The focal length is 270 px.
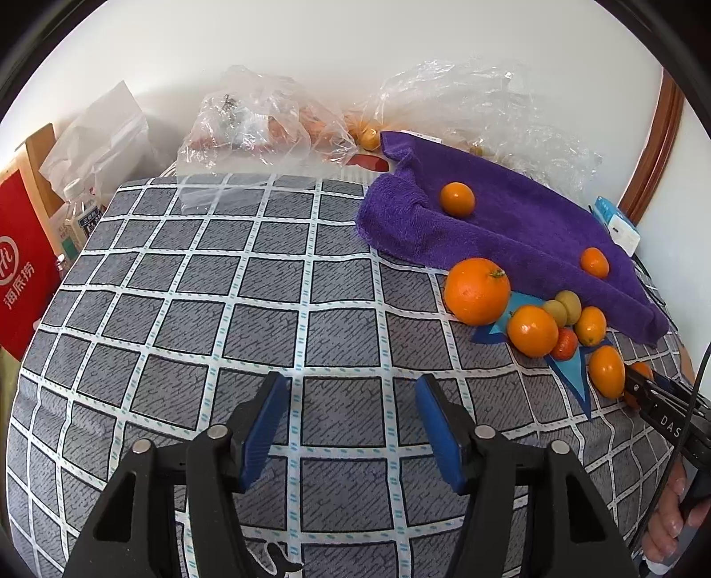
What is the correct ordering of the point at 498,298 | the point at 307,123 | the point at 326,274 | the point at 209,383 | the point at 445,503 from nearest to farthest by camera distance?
the point at 445,503 → the point at 209,383 → the point at 498,298 → the point at 326,274 → the point at 307,123

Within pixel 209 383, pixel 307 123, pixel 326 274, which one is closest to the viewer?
pixel 209 383

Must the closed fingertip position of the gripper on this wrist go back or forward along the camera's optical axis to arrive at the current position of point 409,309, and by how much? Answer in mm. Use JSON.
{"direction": "forward", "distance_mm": 30}

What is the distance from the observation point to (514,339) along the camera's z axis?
0.15 meters

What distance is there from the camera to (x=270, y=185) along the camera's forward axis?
0.21 meters

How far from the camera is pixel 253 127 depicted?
22.7 centimetres

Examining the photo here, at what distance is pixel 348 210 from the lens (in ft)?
0.69

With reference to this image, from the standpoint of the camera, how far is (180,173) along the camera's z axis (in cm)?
19.7

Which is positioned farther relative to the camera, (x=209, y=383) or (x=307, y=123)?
(x=307, y=123)

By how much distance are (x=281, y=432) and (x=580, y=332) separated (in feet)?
0.74

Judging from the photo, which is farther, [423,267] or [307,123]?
[307,123]

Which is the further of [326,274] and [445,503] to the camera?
[326,274]

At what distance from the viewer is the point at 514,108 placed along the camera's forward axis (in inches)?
11.90

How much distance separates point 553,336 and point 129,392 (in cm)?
24.0

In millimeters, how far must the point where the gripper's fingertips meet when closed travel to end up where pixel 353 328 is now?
27

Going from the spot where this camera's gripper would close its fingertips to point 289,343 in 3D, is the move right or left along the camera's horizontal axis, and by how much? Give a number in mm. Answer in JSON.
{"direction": "left", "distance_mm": 31}

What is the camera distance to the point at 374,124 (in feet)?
1.03

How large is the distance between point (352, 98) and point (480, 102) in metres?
0.20

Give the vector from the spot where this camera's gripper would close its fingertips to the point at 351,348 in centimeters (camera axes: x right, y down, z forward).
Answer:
(0.1, -1.5, 0.5)

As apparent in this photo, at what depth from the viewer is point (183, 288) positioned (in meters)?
0.14

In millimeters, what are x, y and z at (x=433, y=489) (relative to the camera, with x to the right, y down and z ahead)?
(36, 78, 97)

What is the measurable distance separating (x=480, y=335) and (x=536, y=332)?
0.04m

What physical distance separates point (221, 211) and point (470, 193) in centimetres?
21.5

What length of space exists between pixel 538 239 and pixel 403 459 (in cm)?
27.1

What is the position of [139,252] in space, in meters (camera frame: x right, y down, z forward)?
(-0.156, -0.042, 0.155)

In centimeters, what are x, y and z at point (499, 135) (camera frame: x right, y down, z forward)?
(23.9, -27.9, 32.7)

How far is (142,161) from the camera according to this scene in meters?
0.29
